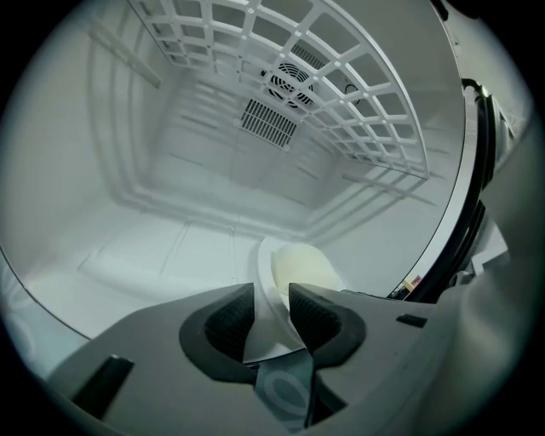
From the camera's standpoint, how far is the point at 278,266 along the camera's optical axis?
5.42 inches

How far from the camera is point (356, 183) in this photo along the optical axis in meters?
0.208

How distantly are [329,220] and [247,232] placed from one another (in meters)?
0.159

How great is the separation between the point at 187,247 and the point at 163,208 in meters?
0.085

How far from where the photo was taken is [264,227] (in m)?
0.245

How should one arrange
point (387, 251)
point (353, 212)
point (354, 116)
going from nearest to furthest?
point (354, 116) → point (387, 251) → point (353, 212)

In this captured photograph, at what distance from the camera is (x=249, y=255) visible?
16.2 centimetres

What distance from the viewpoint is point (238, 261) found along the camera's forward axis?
14.6cm

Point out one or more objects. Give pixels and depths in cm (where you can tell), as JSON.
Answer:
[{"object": "slotted vent", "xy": [268, 118], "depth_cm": 17.6}, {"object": "white grid shelf", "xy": [349, 103]}]

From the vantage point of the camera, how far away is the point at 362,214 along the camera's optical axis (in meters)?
0.188

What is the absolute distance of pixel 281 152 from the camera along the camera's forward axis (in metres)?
0.207

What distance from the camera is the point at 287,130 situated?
19.2cm

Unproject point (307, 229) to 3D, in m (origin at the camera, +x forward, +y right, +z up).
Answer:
(0.287, 0.079, -0.027)

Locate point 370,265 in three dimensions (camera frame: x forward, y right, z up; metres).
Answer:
(0.156, 0.143, -0.070)

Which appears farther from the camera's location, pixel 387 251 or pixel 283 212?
pixel 283 212

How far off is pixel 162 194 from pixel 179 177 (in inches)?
1.61

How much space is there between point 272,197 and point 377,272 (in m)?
0.211

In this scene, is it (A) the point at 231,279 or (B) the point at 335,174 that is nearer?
(A) the point at 231,279
